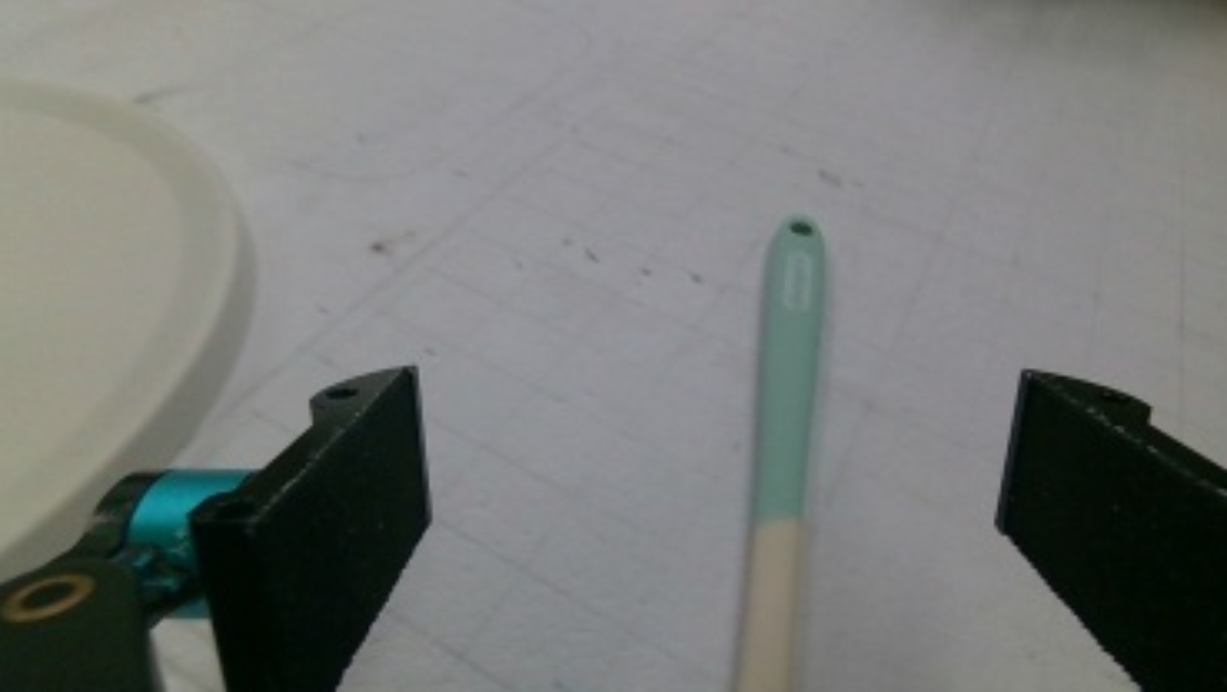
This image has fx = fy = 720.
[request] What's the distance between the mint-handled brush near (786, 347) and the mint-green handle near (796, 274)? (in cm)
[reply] about 2.9 centimetres
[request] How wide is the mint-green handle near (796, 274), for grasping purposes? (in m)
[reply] about 0.013 metres
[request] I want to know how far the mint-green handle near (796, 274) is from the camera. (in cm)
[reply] about 20.1 centimetres
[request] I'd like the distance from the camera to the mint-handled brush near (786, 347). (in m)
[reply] about 0.181 metres
